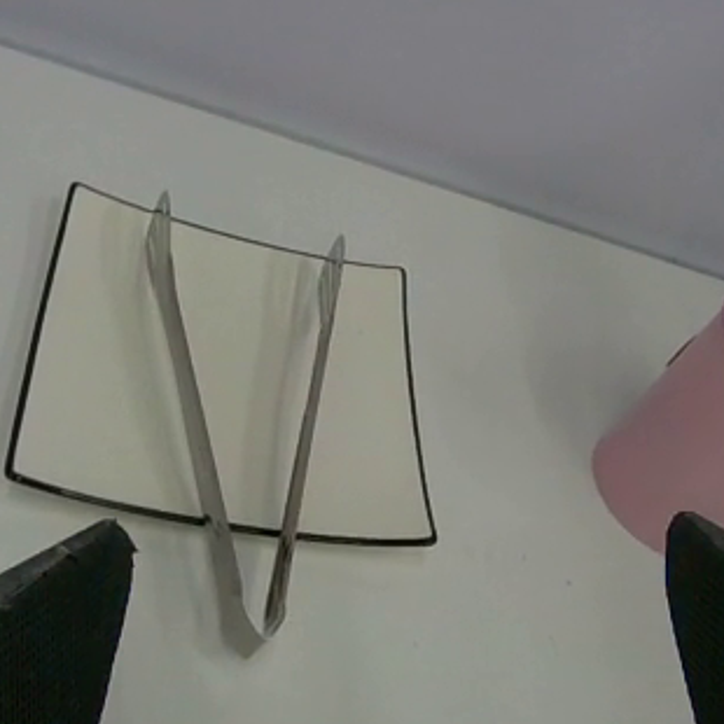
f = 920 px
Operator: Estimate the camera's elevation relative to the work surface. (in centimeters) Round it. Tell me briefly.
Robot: The camera is at 39 cm.
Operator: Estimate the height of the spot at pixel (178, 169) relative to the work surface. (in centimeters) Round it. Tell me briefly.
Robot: Its height is 0 cm.
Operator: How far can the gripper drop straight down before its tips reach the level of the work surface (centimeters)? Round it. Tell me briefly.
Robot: The drop is 27 cm.
